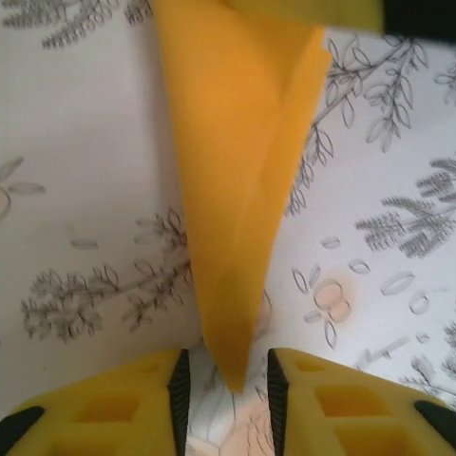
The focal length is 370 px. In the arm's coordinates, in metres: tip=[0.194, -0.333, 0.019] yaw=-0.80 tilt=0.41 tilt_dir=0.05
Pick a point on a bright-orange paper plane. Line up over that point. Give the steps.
Bright-orange paper plane: at (237, 162)
Spot straight below the gripper: (224, 357)
Gap right in the picture ≈ 0.002 m
Gap up in the picture ≈ 0.050 m
Picture right, in the arm's axes = (cos(yaw), sin(yaw)) = (cos(-0.80), sin(-0.80)) = (0.697, -0.717)
Picture up, in the arm's axes = (-sin(yaw), cos(yaw)) = (0.717, 0.697)
Move = gap right × picture right + gap up × picture up = 0.002 × (0.697, -0.717) + 0.050 × (0.717, 0.697) = (0.037, 0.033) m
Target = tip + move = (0.194, -0.333) + (0.037, 0.033) = (0.231, -0.300) m
Length of the move = √(0.037² + 0.033²) = 0.050 m
Lined up already (within 0.02 m)? 0.050 ≥ 0.02, so no
